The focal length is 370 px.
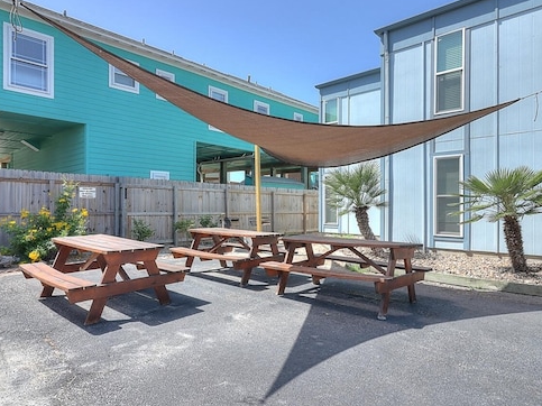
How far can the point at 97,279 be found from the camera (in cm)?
539

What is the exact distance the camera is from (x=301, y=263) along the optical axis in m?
5.30

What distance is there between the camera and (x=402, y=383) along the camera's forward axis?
8.05 feet

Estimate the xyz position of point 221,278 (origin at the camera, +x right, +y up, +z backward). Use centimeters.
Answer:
(-77, -117, -566)

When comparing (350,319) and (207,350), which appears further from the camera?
(350,319)

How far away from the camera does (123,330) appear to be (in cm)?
336

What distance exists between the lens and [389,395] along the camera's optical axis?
2.30 m

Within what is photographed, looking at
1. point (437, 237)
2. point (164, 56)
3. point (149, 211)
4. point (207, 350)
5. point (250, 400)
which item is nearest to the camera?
point (250, 400)

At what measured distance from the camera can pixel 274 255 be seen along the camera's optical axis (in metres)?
6.02

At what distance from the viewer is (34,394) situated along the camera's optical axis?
2.21 metres

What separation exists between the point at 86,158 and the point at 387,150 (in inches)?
319

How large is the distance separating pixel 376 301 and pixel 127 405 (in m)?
3.21

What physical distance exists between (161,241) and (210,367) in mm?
7650

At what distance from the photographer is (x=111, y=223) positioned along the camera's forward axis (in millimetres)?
8991

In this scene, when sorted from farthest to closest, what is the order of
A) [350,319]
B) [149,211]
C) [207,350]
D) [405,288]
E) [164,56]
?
[164,56] → [149,211] → [405,288] → [350,319] → [207,350]

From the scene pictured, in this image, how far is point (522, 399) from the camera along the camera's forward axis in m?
2.28

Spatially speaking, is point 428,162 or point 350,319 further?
point 428,162

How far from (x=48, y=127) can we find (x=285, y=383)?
1079cm

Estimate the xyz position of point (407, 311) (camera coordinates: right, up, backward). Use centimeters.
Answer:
(150, -119, -412)

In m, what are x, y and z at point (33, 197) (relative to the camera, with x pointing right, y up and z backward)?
(-5.11, 0.11, -7.64)

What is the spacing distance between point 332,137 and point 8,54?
8.49 meters

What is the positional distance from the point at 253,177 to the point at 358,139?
12.6m
